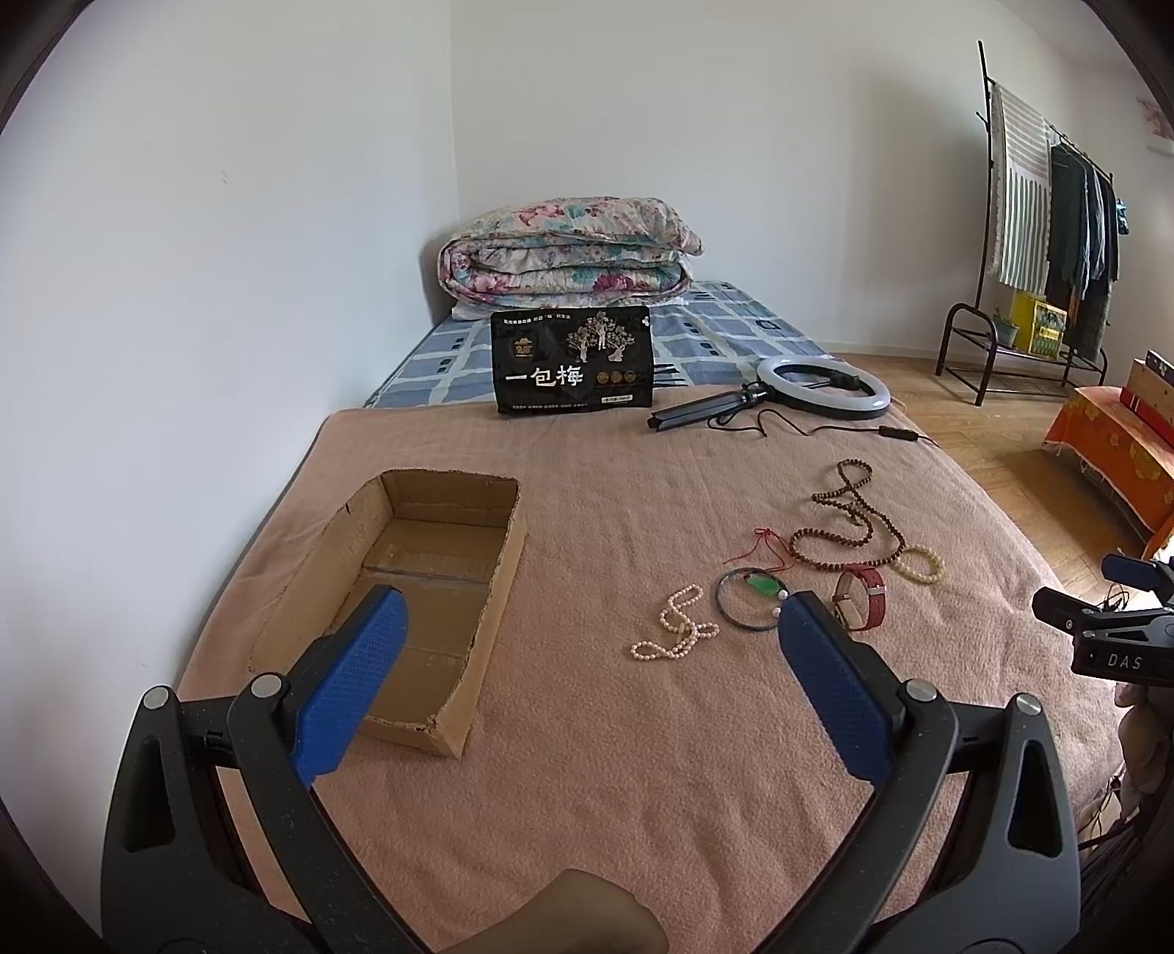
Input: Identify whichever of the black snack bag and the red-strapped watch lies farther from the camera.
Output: The farther one is the black snack bag.
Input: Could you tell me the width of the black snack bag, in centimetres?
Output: Just about 15.0 centimetres.
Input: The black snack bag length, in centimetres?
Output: That's around 23.5 centimetres.
